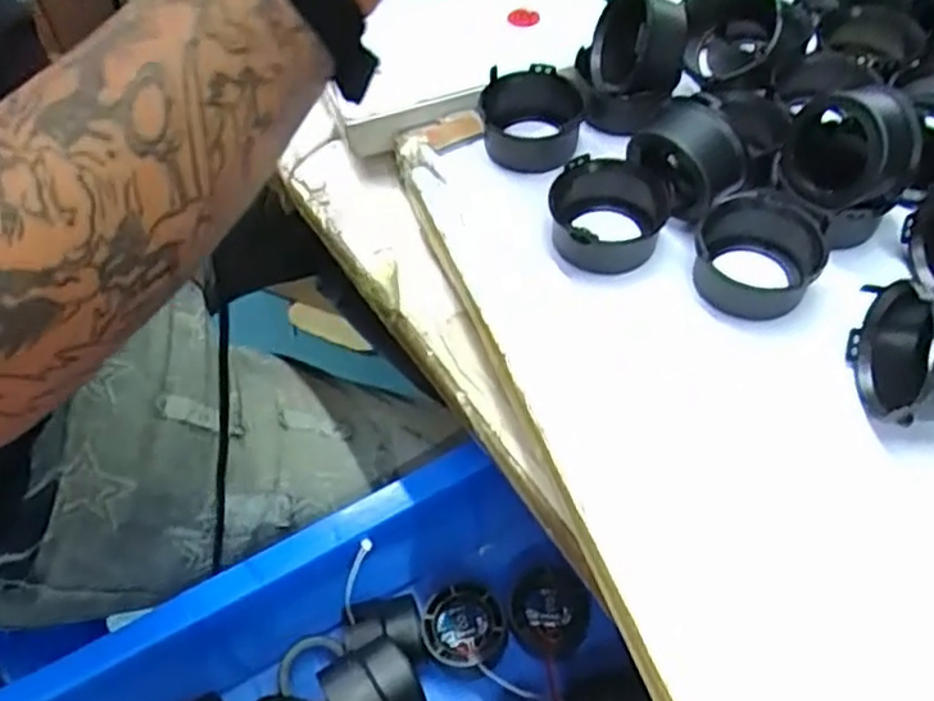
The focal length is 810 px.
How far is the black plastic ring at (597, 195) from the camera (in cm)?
37.1
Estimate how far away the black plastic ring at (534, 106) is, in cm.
40.7
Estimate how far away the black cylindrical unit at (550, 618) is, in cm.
53.1
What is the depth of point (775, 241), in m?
0.338
